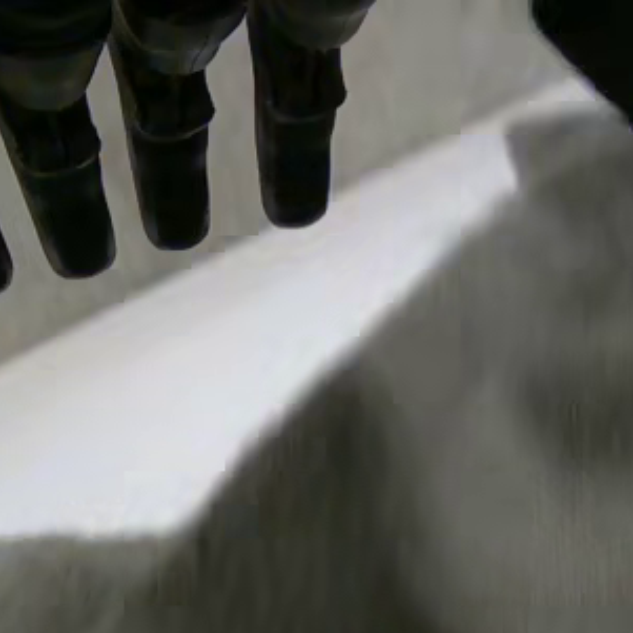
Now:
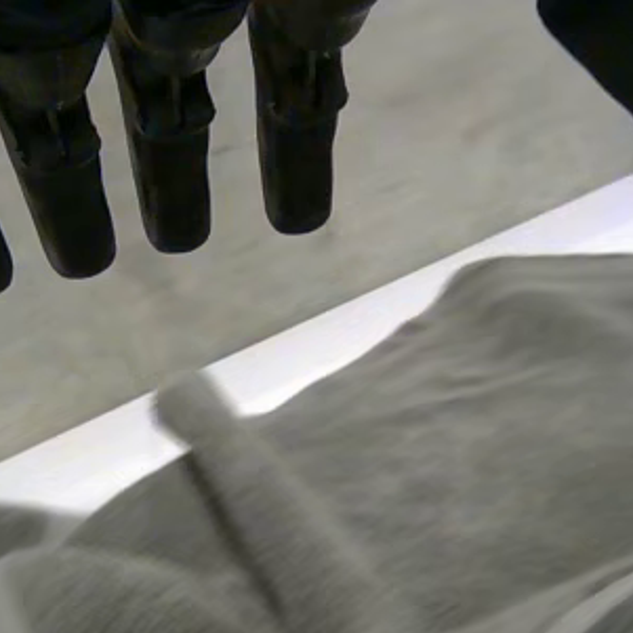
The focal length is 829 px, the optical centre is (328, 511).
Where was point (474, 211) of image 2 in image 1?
[468, 89]
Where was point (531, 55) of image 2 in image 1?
out of view
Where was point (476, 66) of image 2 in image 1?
out of view
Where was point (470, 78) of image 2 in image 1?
out of view
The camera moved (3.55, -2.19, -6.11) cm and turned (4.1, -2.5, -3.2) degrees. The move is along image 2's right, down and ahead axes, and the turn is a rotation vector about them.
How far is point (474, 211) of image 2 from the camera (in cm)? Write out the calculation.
Same point in image 1: (468, 89)
Lens distortion: small
Without the rotation = (468, 89) rotated by (-4.1, 2.5, 3.2) degrees = (522, 167)
Shift in x = 522 - 474 = 48 px
Pixels from centre = 522 - 328 = 194 px
Depth = (focal length × move right - pixels from centre × move ahead) / shift = (829 × 3.55 - 194 × (-6.11)) / 48 = (2942.95 - (-1185.34)) / 48 = 4128.29 / 48 = 86.0 cm
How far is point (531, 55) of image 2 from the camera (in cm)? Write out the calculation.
Same point in image 1: out of view, so can't triangulate
Depth by eye ≈ 85.8 cm
